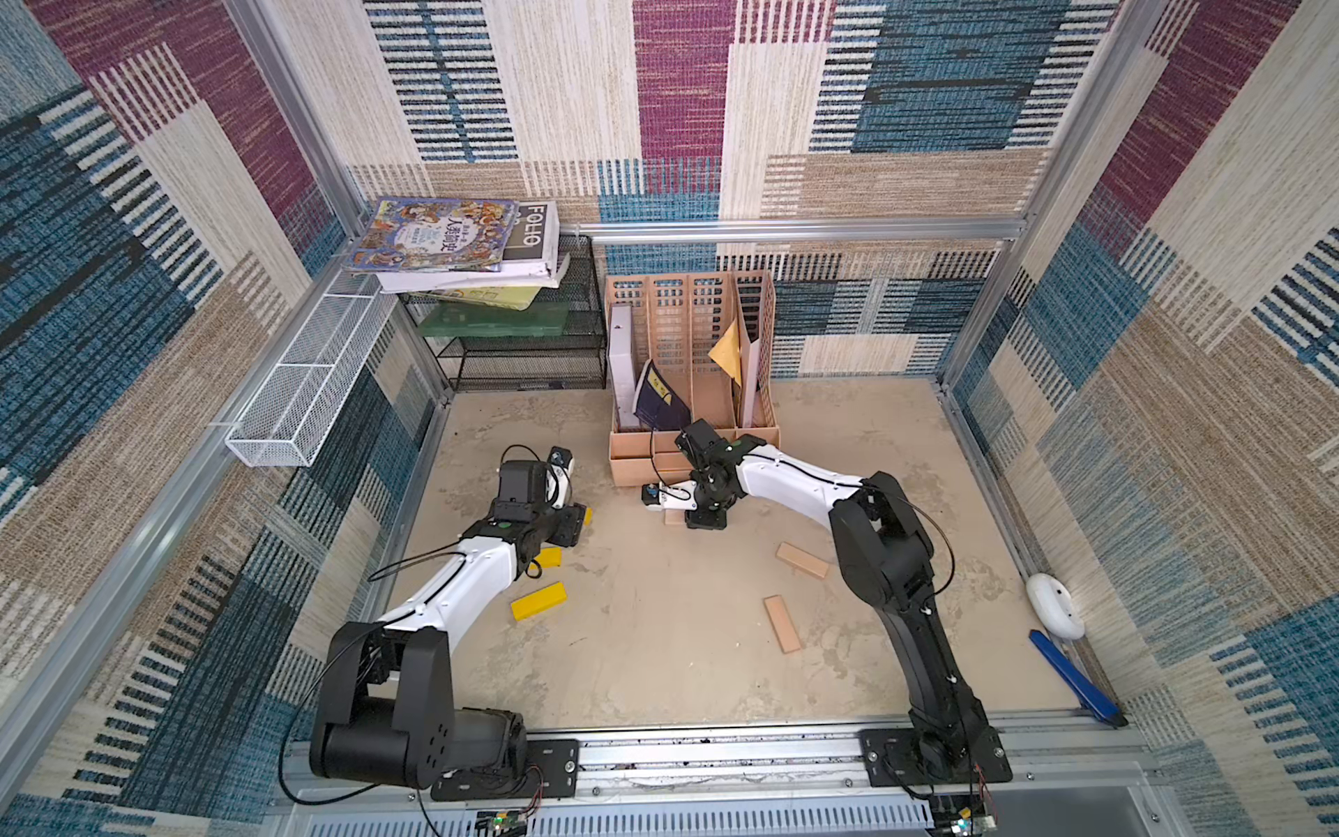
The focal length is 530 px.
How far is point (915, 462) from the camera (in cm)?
108.7
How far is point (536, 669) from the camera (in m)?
0.841
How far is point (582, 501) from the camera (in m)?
1.034
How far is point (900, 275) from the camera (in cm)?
106.5
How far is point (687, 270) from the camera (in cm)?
104.5
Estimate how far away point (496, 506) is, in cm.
70.2
